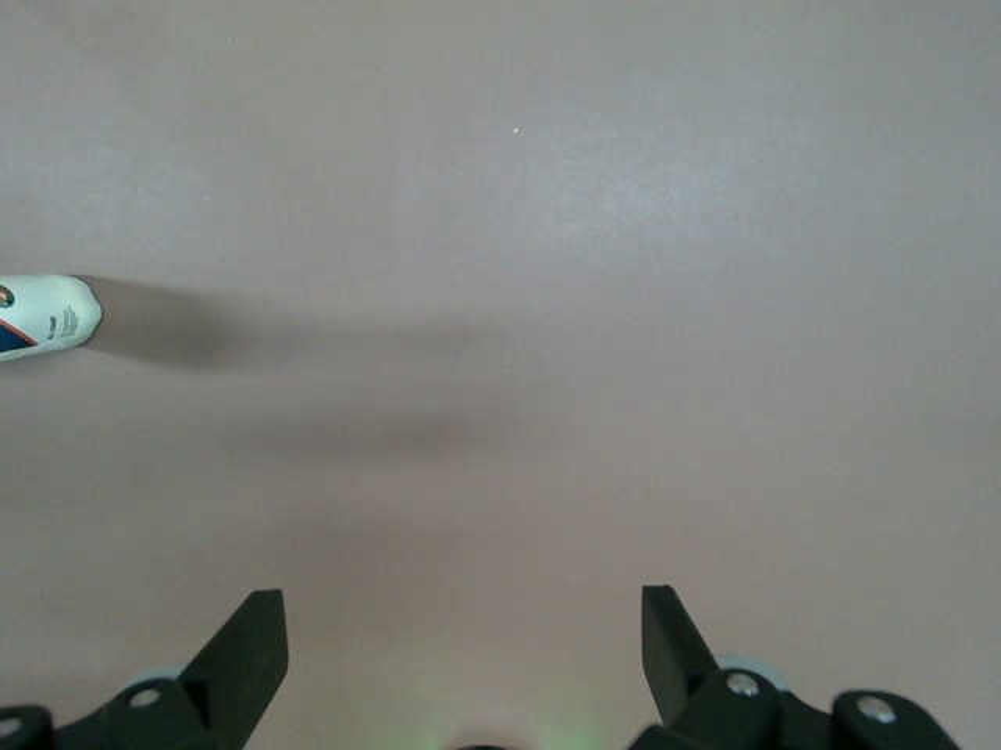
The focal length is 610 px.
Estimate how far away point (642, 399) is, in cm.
60.5
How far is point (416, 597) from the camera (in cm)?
65.9
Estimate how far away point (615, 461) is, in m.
0.619
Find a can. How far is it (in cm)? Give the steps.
Pixel: (46, 317)
Endpoints: (51, 275), (51, 350)
Size in the image = 350 - 275 = 75 px
Physical size ≈ 6.9 cm
Distance from the camera = focal length × physical size / size in the image = 610 × 6.9 / 75 = 56.1 cm
